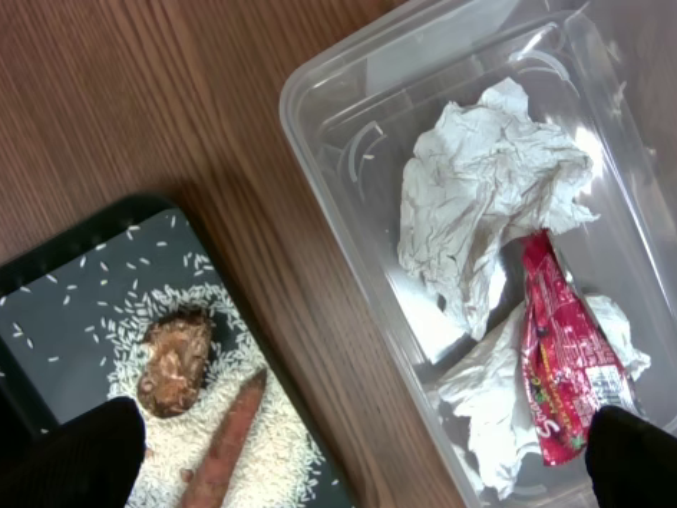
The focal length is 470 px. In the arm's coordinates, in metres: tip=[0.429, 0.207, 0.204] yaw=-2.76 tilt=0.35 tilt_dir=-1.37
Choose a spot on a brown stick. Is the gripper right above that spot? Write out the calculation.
Brown stick: pixel (204, 494)
Going straight down, the gripper lands at: (344, 274)
Gap right in the picture ≈ -0.086 m
Gap up in the picture ≈ -0.135 m
Picture right, in the arm's axes = (cos(yaw), sin(yaw)) = (cos(-2.76), sin(-2.76)) = (-0.928, -0.372)
Picture up, in the arm's axes = (-sin(yaw), cos(yaw)) = (0.372, -0.928)
Move = gap right × picture right + gap up × picture up = -0.086 × (-0.928, -0.372) + (-0.135) × (0.372, -0.928) = (0.030, 0.157) m
Target = tip + move = (0.429, 0.207) + (0.030, 0.157) = (0.459, 0.364) m
Distance to move = √(0.030² + 0.157²) = 0.160 m
Lined up (within 0.02 m)? 0.160 ≥ 0.02, so no
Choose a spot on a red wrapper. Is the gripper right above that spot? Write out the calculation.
Red wrapper: pixel (577, 381)
Going straight down, the gripper lands at: (344, 274)
Gap right in the picture ≈ 0.137 m
Gap up in the picture ≈ -0.056 m
Picture right, in the arm's axes = (cos(yaw), sin(yaw)) = (cos(-2.76), sin(-2.76)) = (-0.928, -0.372)
Picture up, in the arm's axes = (-sin(yaw), cos(yaw)) = (0.372, -0.928)
Move = gap right × picture right + gap up × picture up = 0.137 × (-0.928, -0.372) + (-0.056) × (0.372, -0.928) = (-0.148, 0.001) m
Target = tip + move = (0.429, 0.207) + (-0.148, 0.001) = (0.281, 0.208) m
Distance to move = √((-0.148)² + 0.001²) = 0.148 m
Lined up (within 0.02 m)? 0.148 ≥ 0.02, so no
